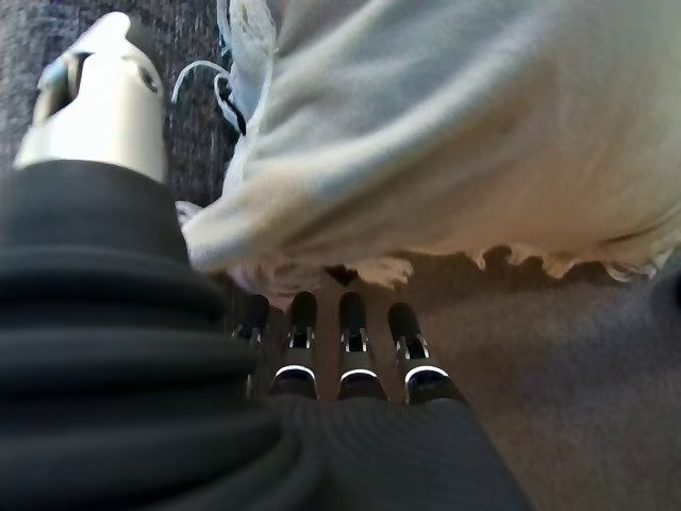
distance from camera to pixel 526,479 (cm): 26.9
distance from camera to pixel 507,446 (cm): 27.8
distance pixel 526,479 to pixel 507,446 (cm): 2.4
